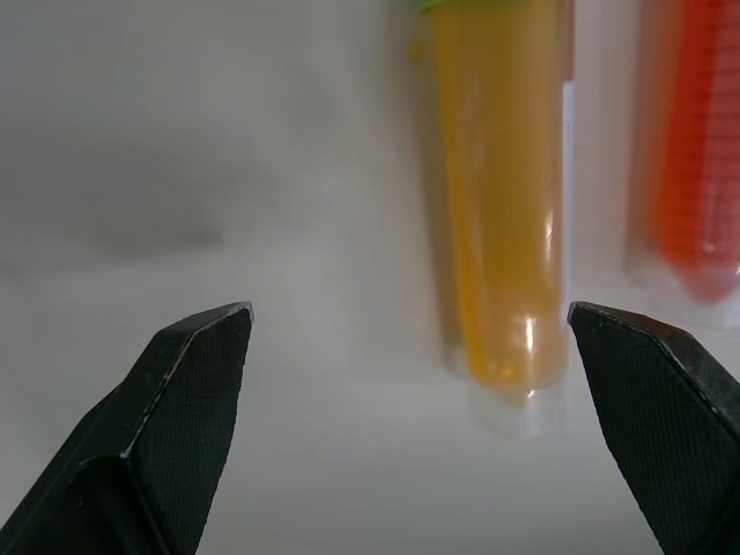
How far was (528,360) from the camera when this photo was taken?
124mm

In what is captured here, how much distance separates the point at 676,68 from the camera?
10.4cm

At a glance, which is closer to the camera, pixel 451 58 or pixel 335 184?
pixel 451 58

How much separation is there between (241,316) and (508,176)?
0.218 feet

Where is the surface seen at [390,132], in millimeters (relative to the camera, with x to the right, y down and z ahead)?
(5, -37, 113)

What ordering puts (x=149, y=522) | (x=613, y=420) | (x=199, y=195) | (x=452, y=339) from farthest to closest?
1. (x=452, y=339)
2. (x=199, y=195)
3. (x=613, y=420)
4. (x=149, y=522)

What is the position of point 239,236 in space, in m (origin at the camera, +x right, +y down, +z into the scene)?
(-0.033, -0.012, 0.117)

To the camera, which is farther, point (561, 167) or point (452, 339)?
point (452, 339)

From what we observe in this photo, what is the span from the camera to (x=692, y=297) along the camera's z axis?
0.141 metres

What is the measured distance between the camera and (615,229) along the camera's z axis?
0.129 meters

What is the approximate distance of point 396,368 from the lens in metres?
0.138

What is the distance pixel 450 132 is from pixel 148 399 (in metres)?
0.083

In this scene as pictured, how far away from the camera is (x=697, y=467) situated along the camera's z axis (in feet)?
0.205

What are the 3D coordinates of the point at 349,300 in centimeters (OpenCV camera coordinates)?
(-0.5, 0.5, 12.8)

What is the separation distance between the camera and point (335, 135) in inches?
4.41

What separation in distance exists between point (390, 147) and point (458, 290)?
4.3cm

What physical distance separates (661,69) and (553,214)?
0.144 ft

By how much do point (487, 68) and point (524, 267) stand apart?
0.047 meters

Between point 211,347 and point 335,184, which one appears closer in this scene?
point 211,347

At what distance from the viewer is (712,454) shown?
0.060 m

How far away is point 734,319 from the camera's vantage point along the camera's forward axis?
5.75 inches

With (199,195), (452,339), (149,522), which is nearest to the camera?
(149,522)

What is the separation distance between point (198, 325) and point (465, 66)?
7.5 centimetres
